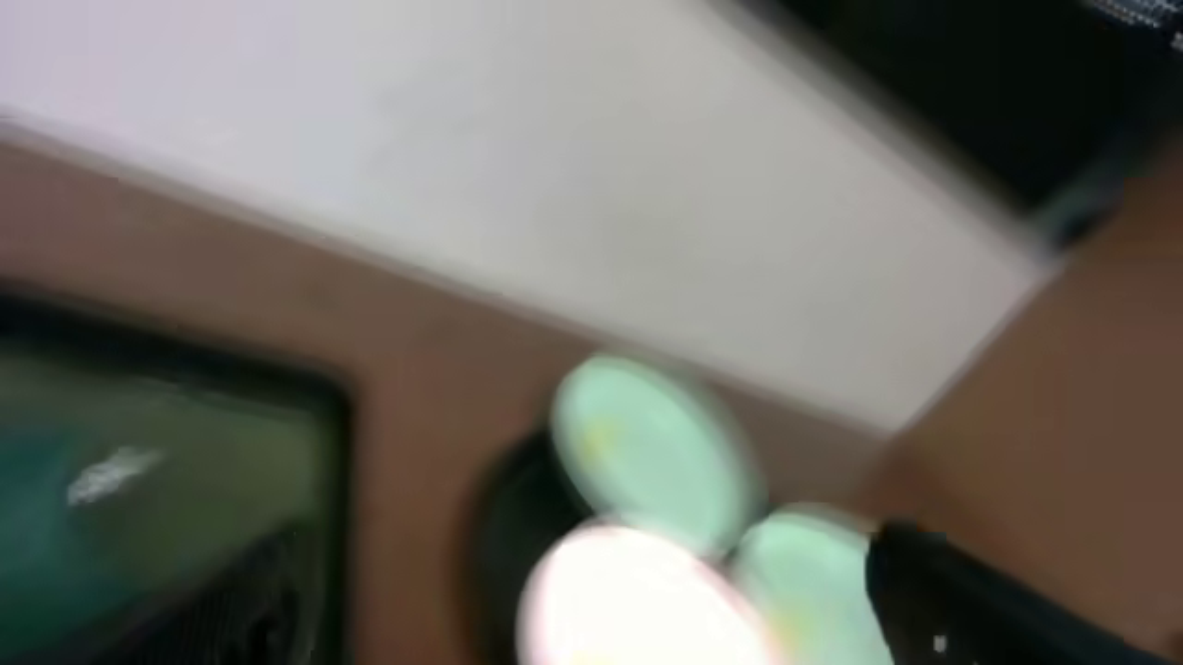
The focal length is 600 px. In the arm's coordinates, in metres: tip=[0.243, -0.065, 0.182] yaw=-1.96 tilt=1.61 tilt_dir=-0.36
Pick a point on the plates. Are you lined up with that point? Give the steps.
Plates: at (636, 453)
Where the gripper would land if it went straight down: below the image
Offset right in the image ~ 0.137 m
Offset up in the image ~ 0.341 m
Image right, in the arm's axes = (cos(yaw), sin(yaw)) = (cos(-1.96), sin(-1.96)) = (-0.379, -0.925)
Image up, in the arm's axes = (-sin(yaw), cos(yaw)) = (0.925, -0.379)
Move = offset right * image right + offset up * image up = 0.137 * (-0.379, -0.925) + 0.341 * (0.925, -0.379) = (0.264, -0.256) m
New position = tip + move = (0.243, -0.065) + (0.264, -0.256) = (0.507, -0.321) m
Length of the move = sqrt(0.264**2 + (-0.256)**2) = 0.368 m
Lined up (within 0.02 m)? 0.368 >= 0.02, so no
